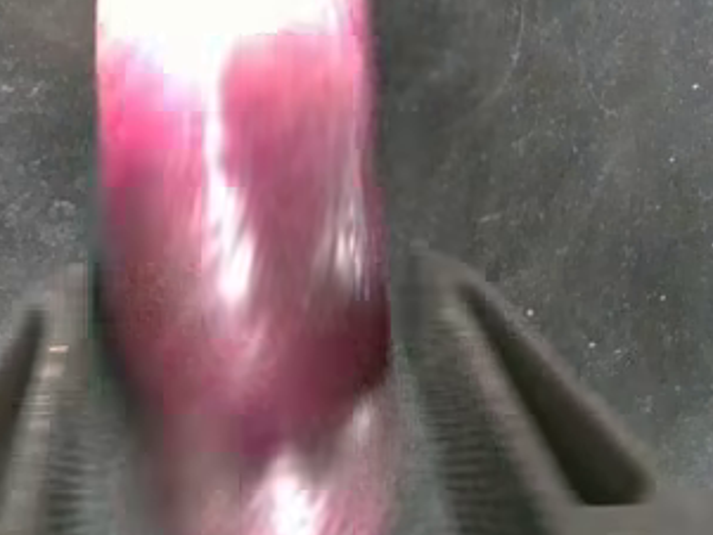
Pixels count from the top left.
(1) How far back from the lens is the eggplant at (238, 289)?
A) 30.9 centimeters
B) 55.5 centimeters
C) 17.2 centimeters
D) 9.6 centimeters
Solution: D
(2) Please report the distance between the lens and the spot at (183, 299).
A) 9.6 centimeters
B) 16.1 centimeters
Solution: A
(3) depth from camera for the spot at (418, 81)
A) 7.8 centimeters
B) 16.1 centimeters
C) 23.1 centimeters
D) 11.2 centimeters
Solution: B
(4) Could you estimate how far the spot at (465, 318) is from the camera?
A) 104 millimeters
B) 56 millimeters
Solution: A
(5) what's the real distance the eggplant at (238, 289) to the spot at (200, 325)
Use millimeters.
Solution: 7 millimeters
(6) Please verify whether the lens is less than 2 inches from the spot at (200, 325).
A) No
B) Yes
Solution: A
